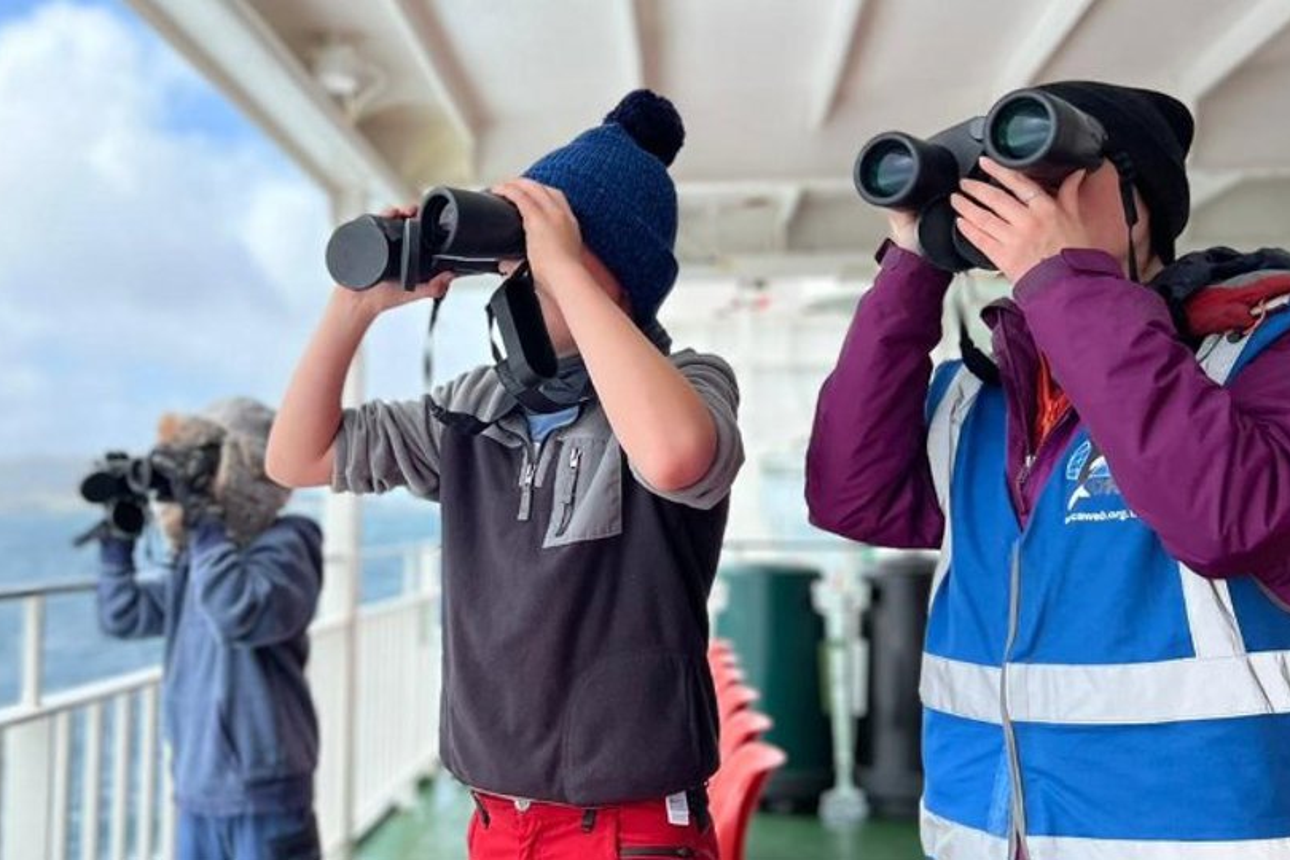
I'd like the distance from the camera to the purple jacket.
Approximately 5.2 feet
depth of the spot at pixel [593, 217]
Approximately 6.1 feet
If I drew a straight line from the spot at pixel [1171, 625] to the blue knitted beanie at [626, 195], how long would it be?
Approximately 2.1 feet
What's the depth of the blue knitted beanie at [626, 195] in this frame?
Approximately 6.2 feet
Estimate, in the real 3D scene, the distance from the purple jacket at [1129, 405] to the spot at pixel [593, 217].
Approximately 1.8 feet
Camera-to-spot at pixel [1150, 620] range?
Approximately 5.4 feet
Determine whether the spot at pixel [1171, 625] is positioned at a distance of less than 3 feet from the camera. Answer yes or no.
No
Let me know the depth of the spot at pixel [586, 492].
Approximately 6.1 feet
